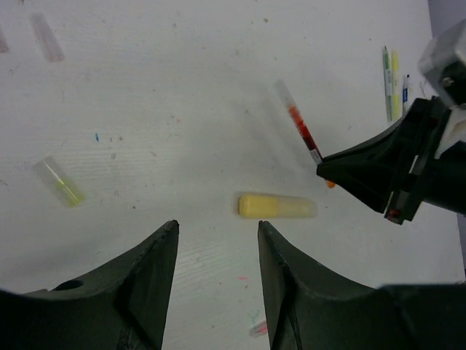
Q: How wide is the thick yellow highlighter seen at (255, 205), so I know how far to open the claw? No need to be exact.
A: Around 2 cm across.
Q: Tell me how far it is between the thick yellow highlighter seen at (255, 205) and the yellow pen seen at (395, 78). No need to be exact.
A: My estimate is 42 cm.
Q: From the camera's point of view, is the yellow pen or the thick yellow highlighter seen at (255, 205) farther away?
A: That would be the yellow pen.
